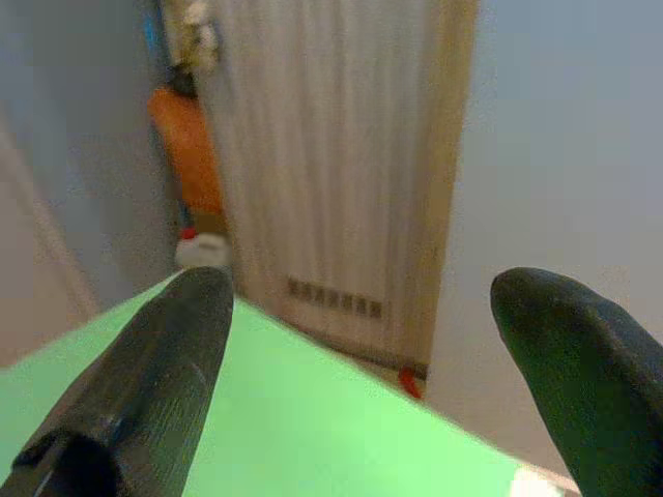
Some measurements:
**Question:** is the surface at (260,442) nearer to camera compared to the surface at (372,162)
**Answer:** yes

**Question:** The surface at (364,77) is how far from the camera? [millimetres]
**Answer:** 685mm

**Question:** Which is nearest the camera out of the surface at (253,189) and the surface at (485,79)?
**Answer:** the surface at (485,79)

